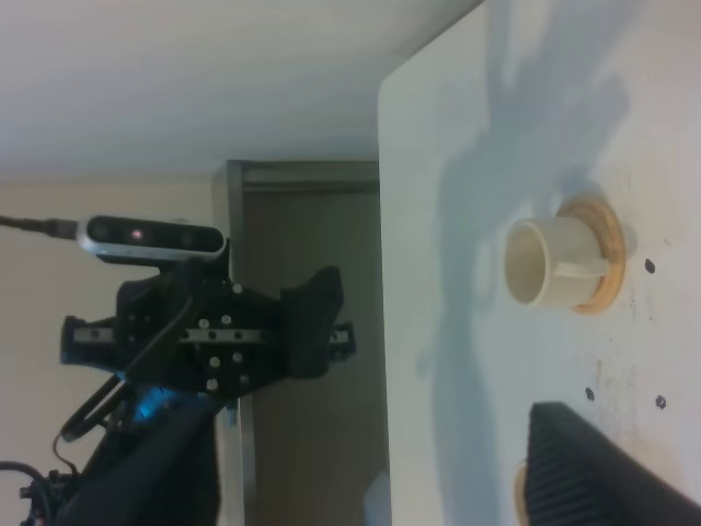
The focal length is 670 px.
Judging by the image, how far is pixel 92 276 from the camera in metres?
1.061

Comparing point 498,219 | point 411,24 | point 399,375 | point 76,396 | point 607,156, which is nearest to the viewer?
point 607,156

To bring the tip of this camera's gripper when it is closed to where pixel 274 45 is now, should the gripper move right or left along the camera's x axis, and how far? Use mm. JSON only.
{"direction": "left", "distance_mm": 76}

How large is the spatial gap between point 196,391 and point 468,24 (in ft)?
1.210

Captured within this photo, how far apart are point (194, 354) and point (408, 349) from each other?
36.8cm

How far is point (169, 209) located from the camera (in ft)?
3.719

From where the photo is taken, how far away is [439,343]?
642 millimetres

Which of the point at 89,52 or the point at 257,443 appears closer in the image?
the point at 89,52

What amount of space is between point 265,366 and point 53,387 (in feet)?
2.476

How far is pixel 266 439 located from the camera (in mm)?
1054

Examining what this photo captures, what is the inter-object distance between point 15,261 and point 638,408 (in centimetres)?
94.5

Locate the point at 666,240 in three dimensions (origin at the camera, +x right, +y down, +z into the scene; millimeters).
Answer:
(162, -12, 348)

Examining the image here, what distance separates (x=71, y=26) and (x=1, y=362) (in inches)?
25.52

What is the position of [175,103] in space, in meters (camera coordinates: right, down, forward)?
(-0.202, -0.183, 0.764)

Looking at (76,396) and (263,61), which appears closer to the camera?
(263,61)

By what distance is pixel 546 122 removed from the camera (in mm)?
450

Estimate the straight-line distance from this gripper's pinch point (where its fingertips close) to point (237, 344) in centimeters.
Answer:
29.1

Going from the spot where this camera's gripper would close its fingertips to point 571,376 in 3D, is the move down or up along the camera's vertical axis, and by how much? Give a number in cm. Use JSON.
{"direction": "down", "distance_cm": 4.3}

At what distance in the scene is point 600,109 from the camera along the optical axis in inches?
15.56

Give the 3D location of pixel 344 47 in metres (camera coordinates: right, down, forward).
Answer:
(-0.008, -0.208, 0.643)

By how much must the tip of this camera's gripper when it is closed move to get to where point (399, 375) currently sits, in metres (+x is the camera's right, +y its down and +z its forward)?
(0.050, 0.096, 0.635)

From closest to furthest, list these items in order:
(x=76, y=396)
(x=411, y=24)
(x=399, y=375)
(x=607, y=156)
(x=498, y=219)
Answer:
(x=607, y=156) → (x=498, y=219) → (x=411, y=24) → (x=399, y=375) → (x=76, y=396)

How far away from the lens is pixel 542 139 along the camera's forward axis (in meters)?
0.454

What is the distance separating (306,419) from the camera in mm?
1075

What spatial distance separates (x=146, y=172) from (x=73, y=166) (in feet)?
0.373

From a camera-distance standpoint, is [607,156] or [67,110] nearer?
[607,156]

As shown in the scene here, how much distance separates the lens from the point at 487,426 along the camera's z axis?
1.818 feet
